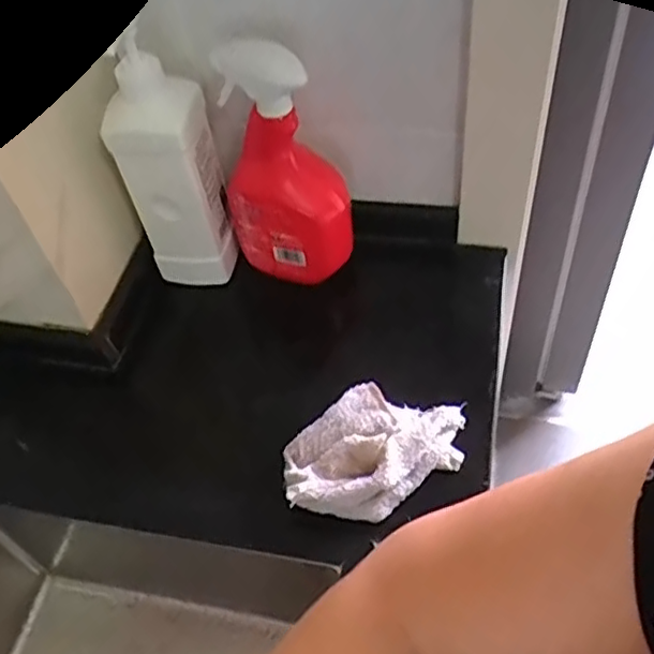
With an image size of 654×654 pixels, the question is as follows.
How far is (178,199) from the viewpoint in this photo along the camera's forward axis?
25.77 inches

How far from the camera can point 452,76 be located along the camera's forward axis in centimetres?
59.8

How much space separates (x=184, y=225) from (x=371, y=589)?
18.83 inches

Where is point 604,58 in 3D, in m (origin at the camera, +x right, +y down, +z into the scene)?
(0.342, -0.331, 0.857)

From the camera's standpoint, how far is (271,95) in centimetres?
58.7

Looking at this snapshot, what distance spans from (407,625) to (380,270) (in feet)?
1.68

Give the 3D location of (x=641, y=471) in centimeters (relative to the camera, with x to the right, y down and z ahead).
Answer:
(10.0, 4.6, 22.0)

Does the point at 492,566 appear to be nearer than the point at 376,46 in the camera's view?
Yes

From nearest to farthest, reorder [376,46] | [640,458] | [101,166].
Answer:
[640,458], [376,46], [101,166]

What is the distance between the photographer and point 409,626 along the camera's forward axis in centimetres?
26.9

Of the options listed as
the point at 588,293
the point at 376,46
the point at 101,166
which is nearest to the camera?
the point at 376,46

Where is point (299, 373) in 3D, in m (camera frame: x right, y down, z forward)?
(-0.032, 0.055, 0.819)

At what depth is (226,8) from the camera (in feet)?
2.00

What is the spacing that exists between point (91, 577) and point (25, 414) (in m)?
0.19

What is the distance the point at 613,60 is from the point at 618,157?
12.3cm

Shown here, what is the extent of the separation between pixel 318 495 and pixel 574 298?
79.1 centimetres

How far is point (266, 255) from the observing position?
2.348 ft

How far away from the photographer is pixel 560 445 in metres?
1.39

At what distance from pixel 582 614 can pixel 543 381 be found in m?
1.15

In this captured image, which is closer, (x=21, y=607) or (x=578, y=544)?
(x=578, y=544)

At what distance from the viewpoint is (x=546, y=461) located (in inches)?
54.87

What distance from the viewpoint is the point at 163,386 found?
69.0cm

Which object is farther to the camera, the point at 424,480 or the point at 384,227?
the point at 384,227
